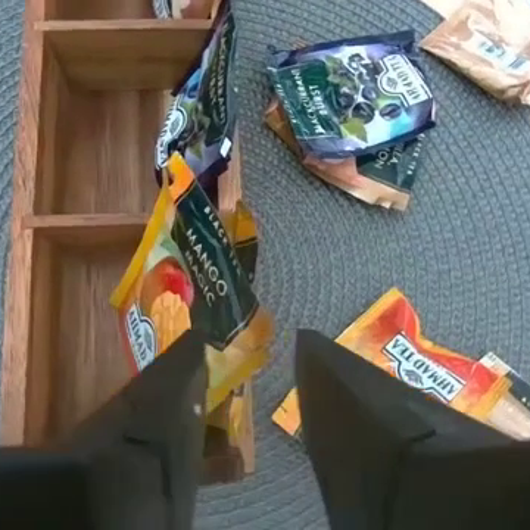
Query: One statement says the tray @ x=22, y=251 is right of the image centre; another says it is left. Which should be accepted, the first or the second?
Result: the second
Query: In which direction, right or left, would the tray @ x=22, y=251 travel across the frame if it were taken away from the middle?
Result: left
